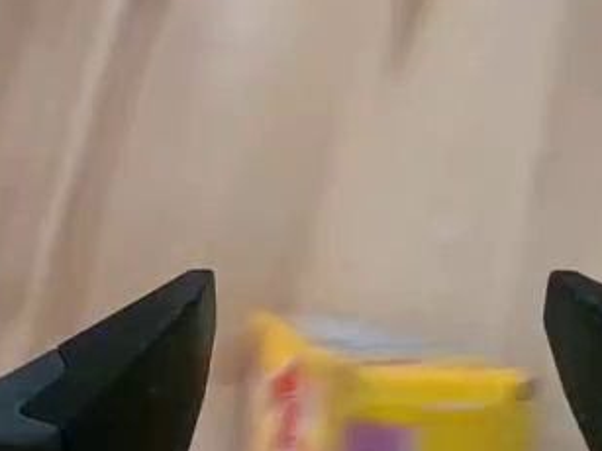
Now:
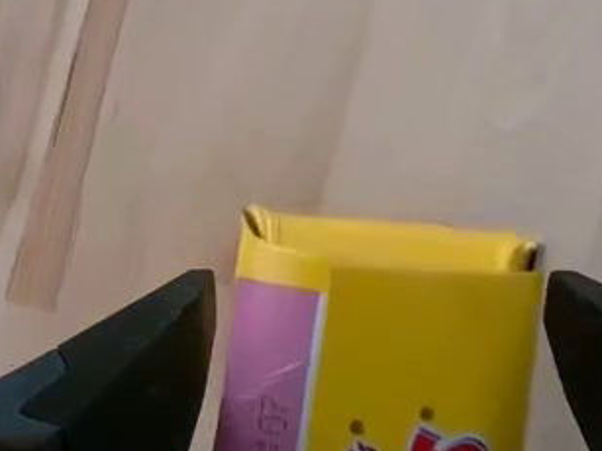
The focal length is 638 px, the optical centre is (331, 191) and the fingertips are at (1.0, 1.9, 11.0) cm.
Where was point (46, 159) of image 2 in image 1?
[46, 283]
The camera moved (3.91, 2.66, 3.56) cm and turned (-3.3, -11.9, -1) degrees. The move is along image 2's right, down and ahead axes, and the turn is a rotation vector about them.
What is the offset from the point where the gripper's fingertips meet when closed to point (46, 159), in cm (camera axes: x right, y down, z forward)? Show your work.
Same point in image 1: (46, 283)
Lens distortion: small
With the camera's turn undone = (46, 283) rotated by (3.3, 11.9, 1) degrees = (194, 237)
Shift in x = 194 − 46 = 148 px
Pixels from centre = 194 − 331 = -137 px
Depth = (focal length × move right − pixels from centre × move ahead) / shift = (638 × 3.91 − (-137) × 3.56) / 148 = (2494.58 − (-487.72)) / 148 = 2982.3 / 148 = 20.2 cm
Right of the camera = (x − centre x) × depth / focal length = (46 − 331) × 20.2 / 638 = -9.0 cm
Down from the camera = (y − centre y) × depth / focal length = (159 − 191) × 20.2 / 638 = -1.0 cm
From the fingertips = (right, down, depth) − fingertips = (-9.0, -1.0, 20.2) − (1.0, 1.9, 11.0) = (-10.0, -2.9, 9.2) cm
Would the fingertips close on that exact spot? no
